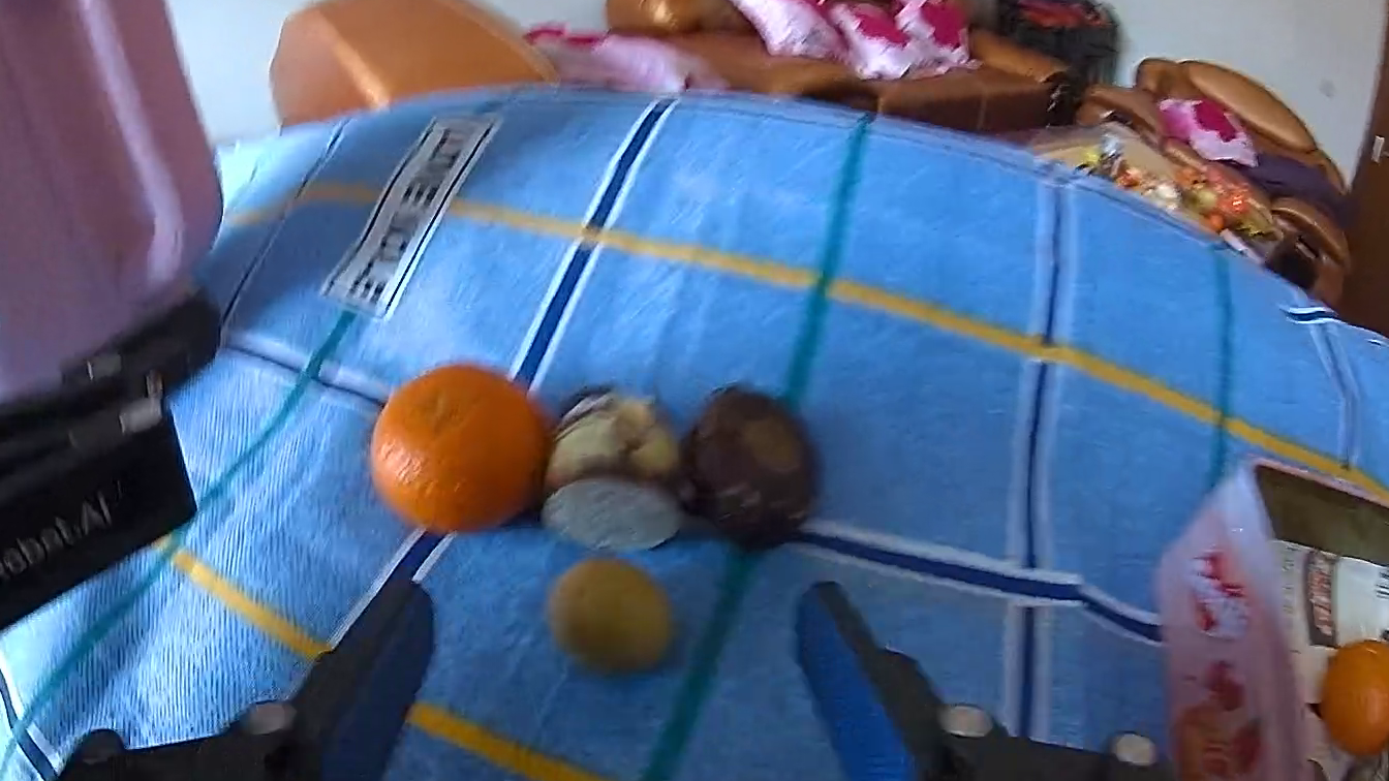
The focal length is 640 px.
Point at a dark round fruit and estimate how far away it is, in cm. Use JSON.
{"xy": [748, 466], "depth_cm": 14.5}
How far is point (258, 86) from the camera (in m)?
1.584
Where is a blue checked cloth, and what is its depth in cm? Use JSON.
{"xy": [965, 352], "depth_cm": 17.2}
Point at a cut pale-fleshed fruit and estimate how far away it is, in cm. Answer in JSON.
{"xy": [614, 476], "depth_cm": 13.9}
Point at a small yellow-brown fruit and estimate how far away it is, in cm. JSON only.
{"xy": [613, 615], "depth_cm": 12.8}
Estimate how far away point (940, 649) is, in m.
0.128
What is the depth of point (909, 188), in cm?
19.0
